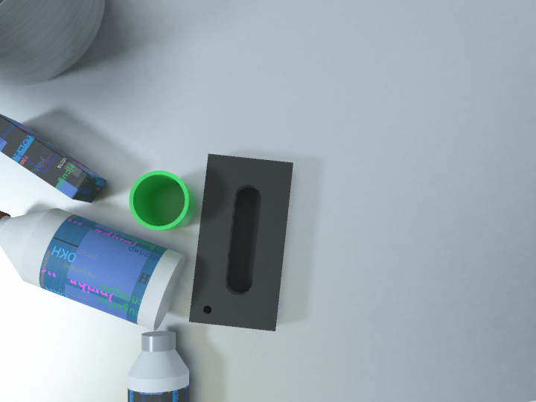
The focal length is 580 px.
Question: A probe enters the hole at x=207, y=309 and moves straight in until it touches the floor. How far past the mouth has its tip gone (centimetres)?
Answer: 1.0cm

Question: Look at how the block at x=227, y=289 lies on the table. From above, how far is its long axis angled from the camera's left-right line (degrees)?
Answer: 84 degrees

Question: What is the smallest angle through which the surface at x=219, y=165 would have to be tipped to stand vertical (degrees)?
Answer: 90 degrees

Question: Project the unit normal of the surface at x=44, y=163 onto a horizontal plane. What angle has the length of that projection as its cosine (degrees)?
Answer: 90 degrees

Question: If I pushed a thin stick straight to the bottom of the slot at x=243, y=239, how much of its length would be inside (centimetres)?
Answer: 2.5cm

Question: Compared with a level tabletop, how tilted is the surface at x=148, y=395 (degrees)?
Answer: 7 degrees

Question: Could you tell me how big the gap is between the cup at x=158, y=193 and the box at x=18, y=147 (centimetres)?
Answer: 4.2cm

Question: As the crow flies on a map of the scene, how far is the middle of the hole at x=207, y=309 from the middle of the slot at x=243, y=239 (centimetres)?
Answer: 6.9cm

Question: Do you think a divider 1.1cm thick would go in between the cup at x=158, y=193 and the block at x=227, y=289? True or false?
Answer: false

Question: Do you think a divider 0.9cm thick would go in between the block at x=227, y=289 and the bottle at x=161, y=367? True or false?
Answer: true

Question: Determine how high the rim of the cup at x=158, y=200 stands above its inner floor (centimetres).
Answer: 6.2cm

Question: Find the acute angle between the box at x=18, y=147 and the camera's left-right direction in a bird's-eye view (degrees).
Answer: 33 degrees

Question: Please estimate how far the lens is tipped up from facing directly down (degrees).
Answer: 4 degrees

